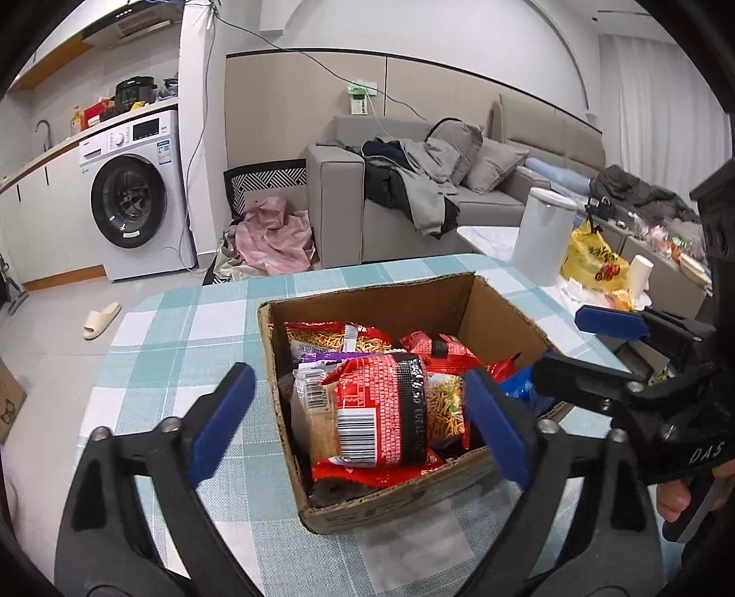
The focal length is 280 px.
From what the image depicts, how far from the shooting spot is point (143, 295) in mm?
1384

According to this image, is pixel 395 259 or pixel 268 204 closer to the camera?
pixel 395 259

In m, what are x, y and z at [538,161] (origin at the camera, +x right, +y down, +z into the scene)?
(1.826, -1.287, 2.265)

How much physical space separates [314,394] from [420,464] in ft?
0.267

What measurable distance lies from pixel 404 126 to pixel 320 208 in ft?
4.242

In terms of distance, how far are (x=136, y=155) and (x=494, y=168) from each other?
242.6 centimetres

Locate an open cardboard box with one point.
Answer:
[482, 468]

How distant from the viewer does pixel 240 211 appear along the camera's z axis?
2.169 metres

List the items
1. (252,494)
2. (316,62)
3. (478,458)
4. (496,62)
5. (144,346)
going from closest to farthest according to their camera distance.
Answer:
(478,458)
(252,494)
(144,346)
(316,62)
(496,62)

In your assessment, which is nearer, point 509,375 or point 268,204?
point 509,375

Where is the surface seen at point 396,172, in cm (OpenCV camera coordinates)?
(18.9, -59.8, 138.3)

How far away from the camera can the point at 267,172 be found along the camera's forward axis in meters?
2.067

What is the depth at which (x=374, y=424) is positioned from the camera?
136mm

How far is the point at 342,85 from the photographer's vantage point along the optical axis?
1.880 meters

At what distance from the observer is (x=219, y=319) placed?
41.9 cm

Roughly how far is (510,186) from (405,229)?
1.181 metres

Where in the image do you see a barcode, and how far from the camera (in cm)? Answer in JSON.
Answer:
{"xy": [358, 437], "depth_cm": 13.3}

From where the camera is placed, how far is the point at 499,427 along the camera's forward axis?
7.5 centimetres

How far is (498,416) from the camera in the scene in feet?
0.254
